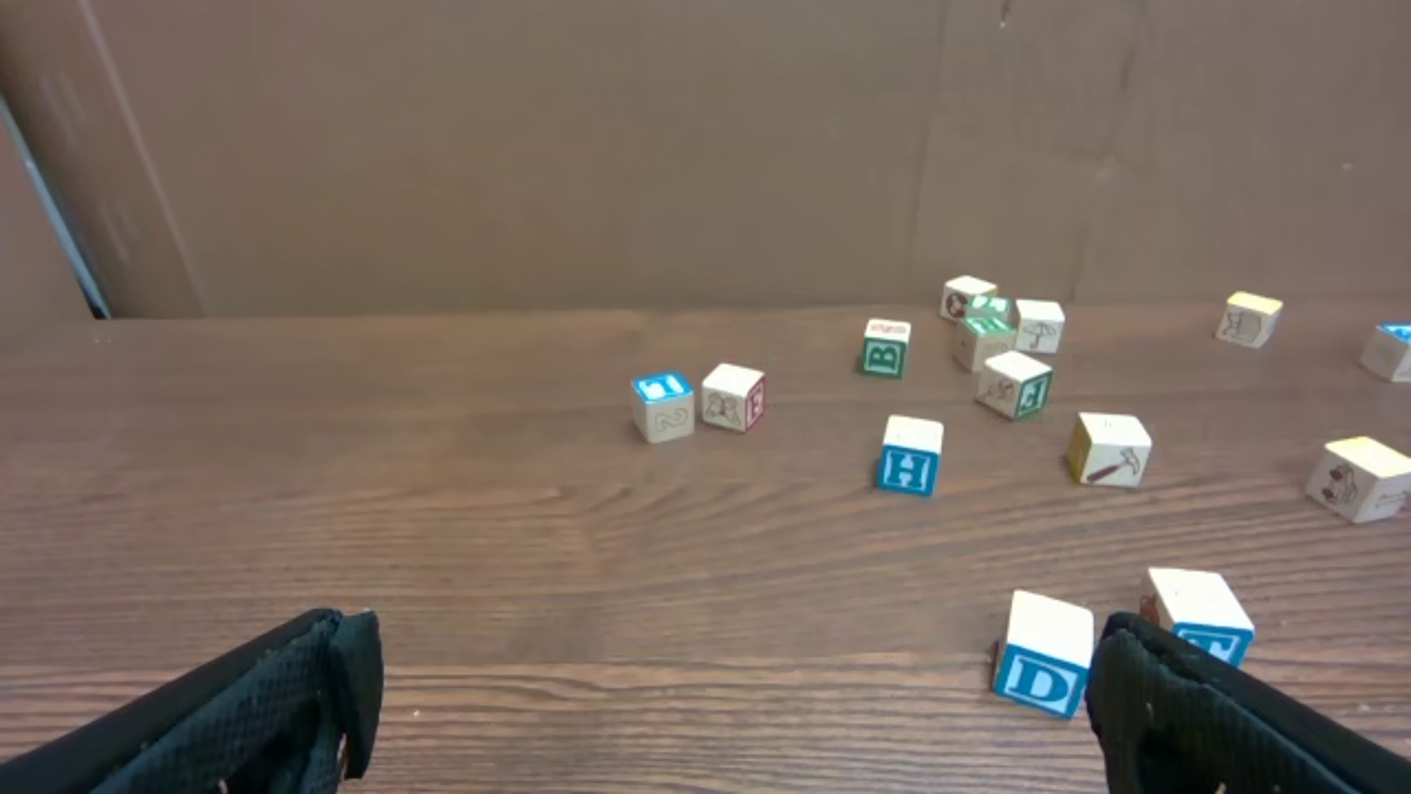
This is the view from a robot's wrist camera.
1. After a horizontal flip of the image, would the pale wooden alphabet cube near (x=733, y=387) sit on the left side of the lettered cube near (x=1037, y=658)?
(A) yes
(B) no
(B) no
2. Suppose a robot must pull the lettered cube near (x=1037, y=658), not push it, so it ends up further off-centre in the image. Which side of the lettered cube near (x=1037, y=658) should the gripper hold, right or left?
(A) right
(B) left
(A) right
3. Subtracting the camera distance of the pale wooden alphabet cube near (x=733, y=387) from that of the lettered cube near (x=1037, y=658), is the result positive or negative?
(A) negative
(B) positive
(A) negative
